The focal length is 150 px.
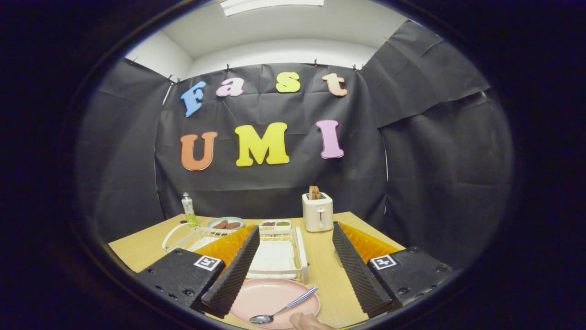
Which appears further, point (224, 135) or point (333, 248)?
point (224, 135)

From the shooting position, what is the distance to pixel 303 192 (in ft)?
3.01

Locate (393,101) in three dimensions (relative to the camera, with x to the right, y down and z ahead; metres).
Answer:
(0.656, -0.521, 0.735)

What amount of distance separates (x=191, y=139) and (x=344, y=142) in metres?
1.08

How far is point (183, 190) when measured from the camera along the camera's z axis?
805 millimetres

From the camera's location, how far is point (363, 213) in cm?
92.4

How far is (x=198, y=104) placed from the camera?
837mm

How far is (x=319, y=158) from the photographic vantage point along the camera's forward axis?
3.081ft

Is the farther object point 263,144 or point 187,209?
point 263,144

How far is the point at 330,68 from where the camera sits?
98.7 cm

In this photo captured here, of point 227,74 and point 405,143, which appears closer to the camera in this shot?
point 405,143

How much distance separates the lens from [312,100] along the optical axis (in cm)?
95.7

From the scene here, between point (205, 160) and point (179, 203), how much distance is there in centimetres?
43.4

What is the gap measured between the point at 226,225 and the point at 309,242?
1.383 feet

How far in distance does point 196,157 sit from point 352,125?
1.13 meters

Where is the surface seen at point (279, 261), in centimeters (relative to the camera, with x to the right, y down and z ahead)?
(-5.4, 32.2, 36.1)

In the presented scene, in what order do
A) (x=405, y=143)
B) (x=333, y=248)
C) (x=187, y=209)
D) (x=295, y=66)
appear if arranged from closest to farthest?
1. (x=333, y=248)
2. (x=187, y=209)
3. (x=405, y=143)
4. (x=295, y=66)

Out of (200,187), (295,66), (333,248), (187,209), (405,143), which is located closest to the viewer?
(333,248)

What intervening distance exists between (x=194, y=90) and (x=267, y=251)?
138.4 centimetres

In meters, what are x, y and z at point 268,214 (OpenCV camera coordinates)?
(-0.180, 0.336, 0.885)

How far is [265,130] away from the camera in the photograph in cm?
91.5

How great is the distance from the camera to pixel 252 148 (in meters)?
0.90

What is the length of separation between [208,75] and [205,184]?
42.29 inches
